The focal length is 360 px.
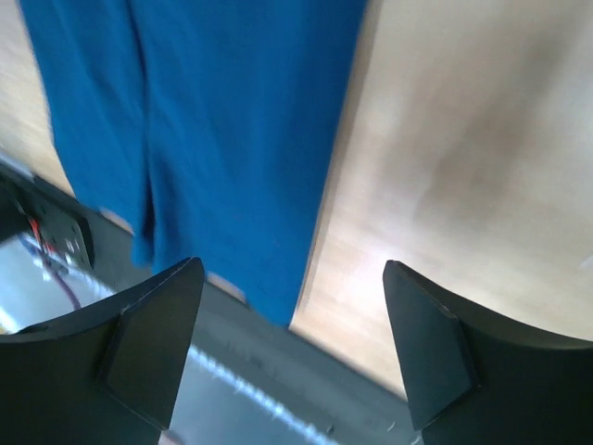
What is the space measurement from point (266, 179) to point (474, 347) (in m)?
0.138

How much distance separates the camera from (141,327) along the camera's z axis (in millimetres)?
91

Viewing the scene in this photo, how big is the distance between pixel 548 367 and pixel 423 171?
11.0 centimetres

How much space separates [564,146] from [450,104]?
40 mm

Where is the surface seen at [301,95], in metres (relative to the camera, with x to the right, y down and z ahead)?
(0.002, -0.055, 0.157)

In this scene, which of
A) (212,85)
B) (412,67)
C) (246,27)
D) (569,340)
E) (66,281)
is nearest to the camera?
(569,340)

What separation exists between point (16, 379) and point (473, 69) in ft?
0.478

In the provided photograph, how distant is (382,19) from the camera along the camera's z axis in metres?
0.129

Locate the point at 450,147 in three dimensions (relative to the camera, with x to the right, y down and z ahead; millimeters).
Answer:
(60, -29, 141)

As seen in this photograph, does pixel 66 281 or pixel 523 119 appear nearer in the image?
pixel 523 119

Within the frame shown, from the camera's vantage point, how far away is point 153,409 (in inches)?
3.90

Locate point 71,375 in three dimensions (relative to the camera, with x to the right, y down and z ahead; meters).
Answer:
(-0.040, 0.027, 0.063)

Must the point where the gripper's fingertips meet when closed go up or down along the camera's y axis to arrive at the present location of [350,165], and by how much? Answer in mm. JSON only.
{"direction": "up", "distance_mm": 44}

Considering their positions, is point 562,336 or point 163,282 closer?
point 562,336

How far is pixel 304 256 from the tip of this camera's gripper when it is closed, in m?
0.058

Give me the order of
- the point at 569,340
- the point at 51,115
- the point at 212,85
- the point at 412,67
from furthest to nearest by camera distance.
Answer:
the point at 51,115
the point at 212,85
the point at 412,67
the point at 569,340

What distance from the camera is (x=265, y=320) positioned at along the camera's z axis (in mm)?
268

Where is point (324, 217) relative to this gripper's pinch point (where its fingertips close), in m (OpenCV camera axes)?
(0.017, -0.020, 0.042)

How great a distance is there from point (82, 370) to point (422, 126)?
134 mm

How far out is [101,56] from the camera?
0.202m

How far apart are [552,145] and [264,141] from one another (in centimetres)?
11.9

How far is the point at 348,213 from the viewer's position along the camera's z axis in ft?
0.598

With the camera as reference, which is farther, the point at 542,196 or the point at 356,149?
the point at 356,149

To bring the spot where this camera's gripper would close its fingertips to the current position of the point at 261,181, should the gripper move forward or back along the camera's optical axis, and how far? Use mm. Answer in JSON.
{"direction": "forward", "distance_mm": 44}

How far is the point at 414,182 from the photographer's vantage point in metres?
0.156

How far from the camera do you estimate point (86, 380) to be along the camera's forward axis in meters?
0.068

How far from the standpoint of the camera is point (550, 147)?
0.409 ft
